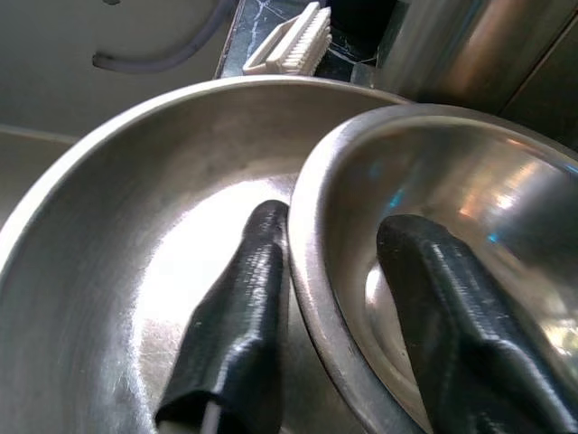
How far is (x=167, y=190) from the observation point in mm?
134

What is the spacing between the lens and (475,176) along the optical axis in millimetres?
133

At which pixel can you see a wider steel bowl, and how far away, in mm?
(136, 226), 124 mm

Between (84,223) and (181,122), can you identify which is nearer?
(84,223)

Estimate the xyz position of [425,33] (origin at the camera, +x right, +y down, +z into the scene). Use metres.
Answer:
(0.064, -0.084, 0.170)

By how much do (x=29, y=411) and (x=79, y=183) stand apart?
57 mm

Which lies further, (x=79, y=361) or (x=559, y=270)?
(x=559, y=270)

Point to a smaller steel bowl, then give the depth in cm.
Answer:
(461, 198), 13.5 cm

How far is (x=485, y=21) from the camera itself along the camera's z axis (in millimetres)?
148

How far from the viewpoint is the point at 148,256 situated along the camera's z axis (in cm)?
12.5

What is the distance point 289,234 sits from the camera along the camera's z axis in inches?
3.26

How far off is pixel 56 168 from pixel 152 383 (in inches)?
2.61

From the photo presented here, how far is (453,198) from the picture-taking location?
135 millimetres

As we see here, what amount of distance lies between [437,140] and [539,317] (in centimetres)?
7.1

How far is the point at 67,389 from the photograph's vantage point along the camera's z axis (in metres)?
0.090

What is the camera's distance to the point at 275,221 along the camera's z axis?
0.085 metres

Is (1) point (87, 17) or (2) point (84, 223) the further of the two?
(1) point (87, 17)

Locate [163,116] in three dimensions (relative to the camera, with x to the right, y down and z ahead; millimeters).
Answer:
(-43, -33, 124)
